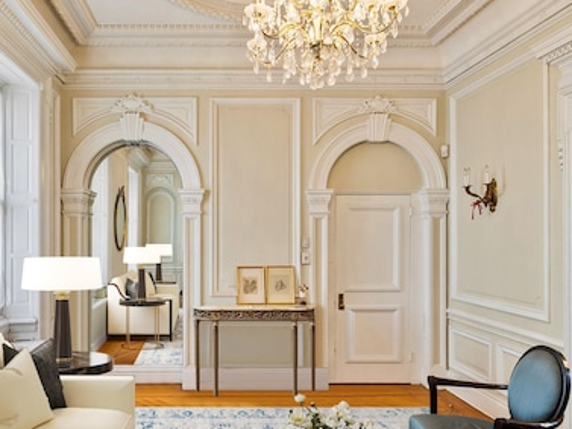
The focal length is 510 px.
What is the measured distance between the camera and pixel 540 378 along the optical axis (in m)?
2.80

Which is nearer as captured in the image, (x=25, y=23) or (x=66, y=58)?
(x=25, y=23)

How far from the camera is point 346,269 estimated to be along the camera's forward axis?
519cm

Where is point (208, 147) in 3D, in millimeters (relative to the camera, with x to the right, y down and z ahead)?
(-759, -644, 4921)

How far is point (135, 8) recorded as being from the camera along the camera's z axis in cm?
423

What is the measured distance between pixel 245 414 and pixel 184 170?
2290mm

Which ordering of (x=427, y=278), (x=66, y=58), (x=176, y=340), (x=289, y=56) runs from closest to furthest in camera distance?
(x=289, y=56) → (x=66, y=58) → (x=427, y=278) → (x=176, y=340)

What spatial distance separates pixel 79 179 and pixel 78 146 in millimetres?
322

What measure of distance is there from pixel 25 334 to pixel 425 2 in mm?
4293

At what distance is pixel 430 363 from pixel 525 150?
2.21 meters

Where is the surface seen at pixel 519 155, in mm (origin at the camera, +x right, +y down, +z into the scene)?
(1709, -435, 4112)

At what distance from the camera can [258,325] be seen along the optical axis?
4.93 metres

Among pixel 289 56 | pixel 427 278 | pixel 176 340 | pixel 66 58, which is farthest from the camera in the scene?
pixel 176 340

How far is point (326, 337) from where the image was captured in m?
5.03

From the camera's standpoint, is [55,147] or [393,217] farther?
[393,217]

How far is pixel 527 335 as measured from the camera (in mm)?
3913

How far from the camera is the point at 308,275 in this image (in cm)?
502

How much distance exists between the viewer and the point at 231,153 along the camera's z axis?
4.97m

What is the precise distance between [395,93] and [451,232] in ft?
4.74

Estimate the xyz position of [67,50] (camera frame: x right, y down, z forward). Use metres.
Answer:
(-1.91, -1.43, 4.30)

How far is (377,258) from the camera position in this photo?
5.25 m

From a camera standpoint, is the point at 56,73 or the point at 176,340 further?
the point at 176,340

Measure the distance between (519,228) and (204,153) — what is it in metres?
2.74
